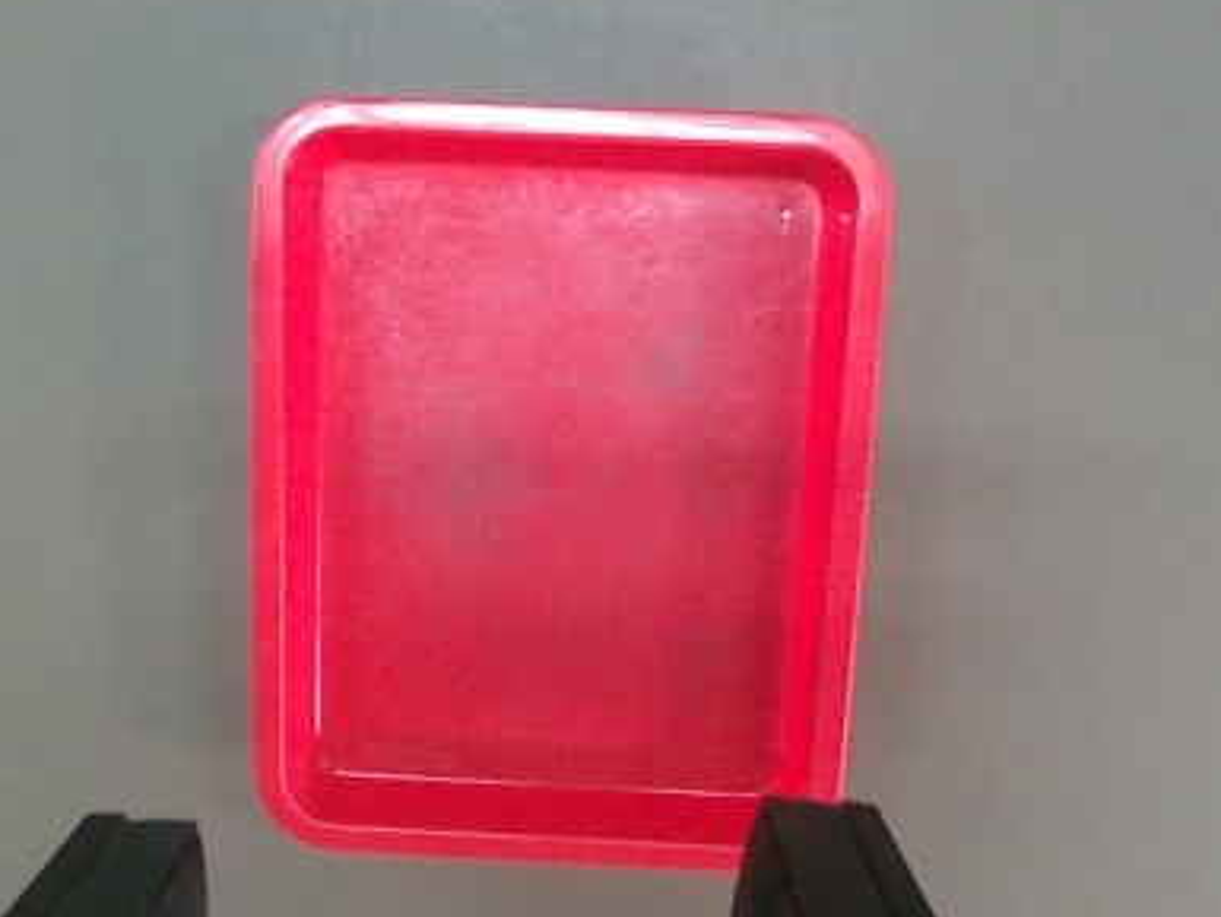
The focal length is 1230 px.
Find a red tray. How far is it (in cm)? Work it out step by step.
Position in the image: (569, 344)
Endpoints: (545, 857), (576, 109)
Apparent span = sqrt((576 - 545)^2 + (857 - 109)^2) = 749 px
True span ≈ 33.0 cm
Depth = focal length * true span / apparent span = 1230 * 33.0 / 749 = 54.2 cm
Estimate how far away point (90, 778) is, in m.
0.590
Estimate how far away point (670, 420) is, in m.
0.551
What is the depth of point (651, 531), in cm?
55.9
